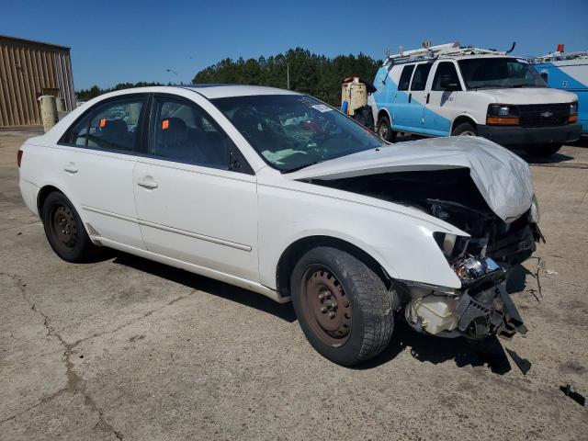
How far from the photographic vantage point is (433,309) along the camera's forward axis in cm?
251

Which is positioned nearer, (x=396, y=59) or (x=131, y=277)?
(x=131, y=277)

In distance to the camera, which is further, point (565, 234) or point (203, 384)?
point (565, 234)

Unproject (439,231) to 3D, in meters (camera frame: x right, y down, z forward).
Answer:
(0.74, 0.06, 2.45)

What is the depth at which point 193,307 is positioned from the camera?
371cm

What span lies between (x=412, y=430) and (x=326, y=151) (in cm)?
196

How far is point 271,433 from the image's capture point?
235cm

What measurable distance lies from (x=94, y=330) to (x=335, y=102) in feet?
193

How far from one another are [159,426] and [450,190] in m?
2.29

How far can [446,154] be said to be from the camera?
114 inches

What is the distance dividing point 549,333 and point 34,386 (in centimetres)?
320

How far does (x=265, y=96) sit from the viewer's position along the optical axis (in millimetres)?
3822

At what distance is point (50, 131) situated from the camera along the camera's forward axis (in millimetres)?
4613

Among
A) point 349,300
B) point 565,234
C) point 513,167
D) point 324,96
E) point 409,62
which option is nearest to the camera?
point 349,300

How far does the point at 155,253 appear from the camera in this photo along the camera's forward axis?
12.4ft

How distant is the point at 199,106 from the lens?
11.4 feet

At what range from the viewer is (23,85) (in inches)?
932

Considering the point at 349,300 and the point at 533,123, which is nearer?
the point at 349,300

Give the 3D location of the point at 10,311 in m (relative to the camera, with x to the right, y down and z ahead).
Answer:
(-2.16, 0.70, 3.69)

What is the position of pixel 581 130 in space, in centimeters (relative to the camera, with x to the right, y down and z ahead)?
(529, -165, 893)

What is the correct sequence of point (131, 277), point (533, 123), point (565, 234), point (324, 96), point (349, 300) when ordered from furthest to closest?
point (324, 96) → point (533, 123) → point (565, 234) → point (131, 277) → point (349, 300)

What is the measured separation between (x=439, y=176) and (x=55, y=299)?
3.10m

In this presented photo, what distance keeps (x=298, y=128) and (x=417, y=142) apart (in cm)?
95
